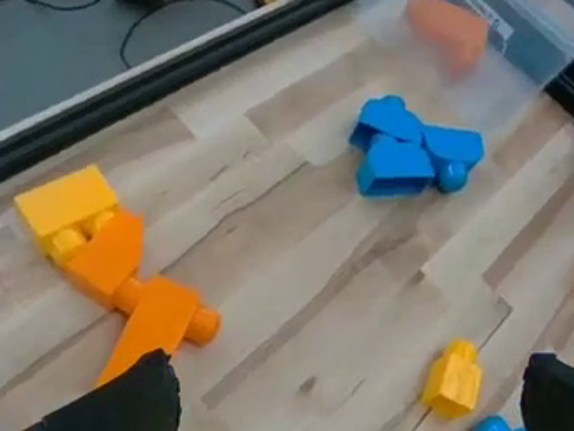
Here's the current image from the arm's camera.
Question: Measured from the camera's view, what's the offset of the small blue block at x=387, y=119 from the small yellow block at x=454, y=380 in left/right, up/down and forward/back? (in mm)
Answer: left by 37mm, up by 230mm, forward by 96mm

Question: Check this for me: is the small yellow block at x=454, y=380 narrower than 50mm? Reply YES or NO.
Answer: YES

